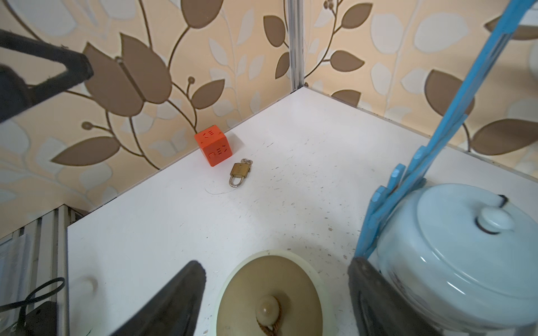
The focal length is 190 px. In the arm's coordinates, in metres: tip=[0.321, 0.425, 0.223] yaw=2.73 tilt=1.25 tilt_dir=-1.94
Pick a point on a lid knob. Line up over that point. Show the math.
Lid knob: at (494, 219)
Spot straight below the gripper: (288, 313)
Error right in the picture: about 0.177 m
Error up in the picture: about 0.050 m
Picture right, in the arm's axes = (cos(yaw), sin(yaw)) = (cos(2.73), sin(2.73)) = (-0.916, 0.400)
Picture up, in the arm's axes = (-sin(yaw), cos(yaw)) = (-0.400, -0.916)
Move = error right * picture right + error up * picture up = 0.177 * (-0.916, 0.400) + 0.050 * (-0.400, -0.916) = (-0.182, 0.025) m
Target = tip + move = (0.321, 0.425) + (-0.182, 0.025) = (0.139, 0.450) m
Distance to move = sqrt((-0.182)^2 + 0.025^2) = 0.184 m
Lined up before moving (within 0.02 m)? 0.184 >= 0.02, so no
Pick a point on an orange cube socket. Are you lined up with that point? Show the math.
Orange cube socket: at (211, 140)
Spot straight below the gripper: (288, 313)
Error right in the picture: about -0.162 m
Error up in the picture: about 0.306 m
Picture right, in the arm's axes = (cos(yaw), sin(yaw)) = (cos(2.73), sin(2.73)) = (-0.916, 0.400)
Picture up, in the arm's axes = (-sin(yaw), cos(yaw)) = (-0.400, -0.916)
Move = error right * picture right + error up * picture up = -0.162 * (-0.916, 0.400) + 0.306 * (-0.400, -0.916) = (0.026, -0.345) m
Target = tip + move = (0.321, 0.425) + (0.026, -0.345) = (0.347, 0.080) m
Distance to move = sqrt(0.026^2 + (-0.345)^2) = 0.346 m
Lined up (within 0.02 m)? 0.346 >= 0.02, so no
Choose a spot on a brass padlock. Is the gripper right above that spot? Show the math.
Brass padlock: at (241, 168)
Spot straight below the gripper: (288, 313)
Error right in the picture: about -0.099 m
Error up in the picture: about 0.264 m
Picture right, in the arm's axes = (cos(yaw), sin(yaw)) = (cos(2.73), sin(2.73)) = (-0.916, 0.400)
Picture up, in the arm's axes = (-sin(yaw), cos(yaw)) = (-0.400, -0.916)
Move = error right * picture right + error up * picture up = -0.099 * (-0.916, 0.400) + 0.264 * (-0.400, -0.916) = (-0.015, -0.281) m
Target = tip + move = (0.321, 0.425) + (-0.015, -0.281) = (0.306, 0.144) m
Distance to move = sqrt((-0.015)^2 + (-0.281)^2) = 0.281 m
Lined up (within 0.02 m)? 0.281 >= 0.02, so no
